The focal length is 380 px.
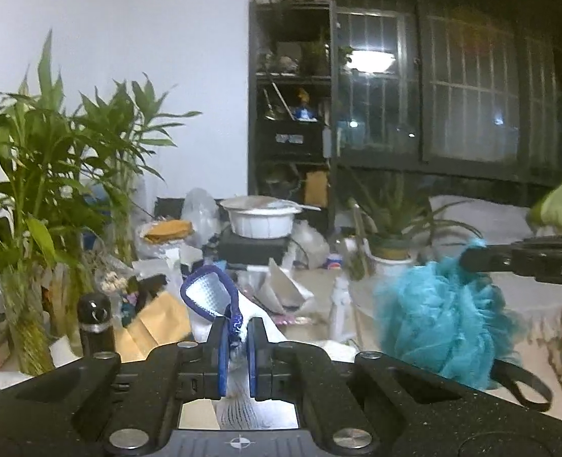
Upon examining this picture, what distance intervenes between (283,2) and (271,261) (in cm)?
122.0

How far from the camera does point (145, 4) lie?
156.1 cm

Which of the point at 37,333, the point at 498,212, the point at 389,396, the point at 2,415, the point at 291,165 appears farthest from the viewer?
the point at 498,212

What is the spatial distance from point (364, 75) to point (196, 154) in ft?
4.408

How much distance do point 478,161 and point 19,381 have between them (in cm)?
262.6

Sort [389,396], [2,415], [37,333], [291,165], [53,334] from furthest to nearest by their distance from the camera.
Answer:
[291,165] → [53,334] → [37,333] → [389,396] → [2,415]

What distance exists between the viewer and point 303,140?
1.608m

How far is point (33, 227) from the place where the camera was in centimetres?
47.9

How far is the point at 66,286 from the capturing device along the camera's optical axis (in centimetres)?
75.5

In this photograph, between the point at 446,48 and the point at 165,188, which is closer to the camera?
the point at 165,188

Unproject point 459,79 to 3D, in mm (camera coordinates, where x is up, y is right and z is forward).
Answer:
(1019, 1256, 2249)

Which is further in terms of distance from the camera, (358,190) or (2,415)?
(358,190)

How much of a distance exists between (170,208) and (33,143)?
121.4 cm

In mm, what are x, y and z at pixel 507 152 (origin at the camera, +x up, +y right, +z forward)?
(534, 1610, 2272)

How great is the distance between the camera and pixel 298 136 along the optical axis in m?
1.609

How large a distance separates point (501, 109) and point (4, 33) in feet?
9.351

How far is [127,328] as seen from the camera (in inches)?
28.18

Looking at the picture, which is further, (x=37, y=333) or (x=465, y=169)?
(x=465, y=169)

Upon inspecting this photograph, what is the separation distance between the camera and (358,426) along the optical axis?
0.062 meters

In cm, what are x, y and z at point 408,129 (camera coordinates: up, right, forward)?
(65.6, 86.4, 236.8)

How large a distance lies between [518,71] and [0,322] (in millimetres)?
3174

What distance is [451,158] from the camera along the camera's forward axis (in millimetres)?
2287

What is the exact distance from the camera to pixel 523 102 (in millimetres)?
2192
